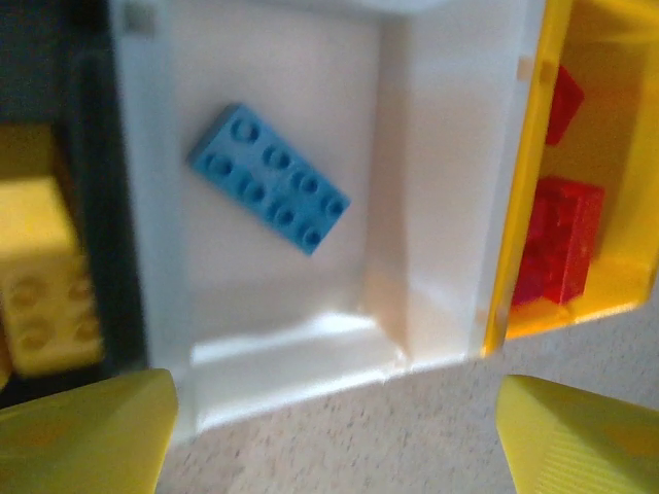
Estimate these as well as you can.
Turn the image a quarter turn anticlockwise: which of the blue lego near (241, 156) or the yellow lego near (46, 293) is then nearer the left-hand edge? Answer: the blue lego
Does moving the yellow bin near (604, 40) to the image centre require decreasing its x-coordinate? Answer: yes
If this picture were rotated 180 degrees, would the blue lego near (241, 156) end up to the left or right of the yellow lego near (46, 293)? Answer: left
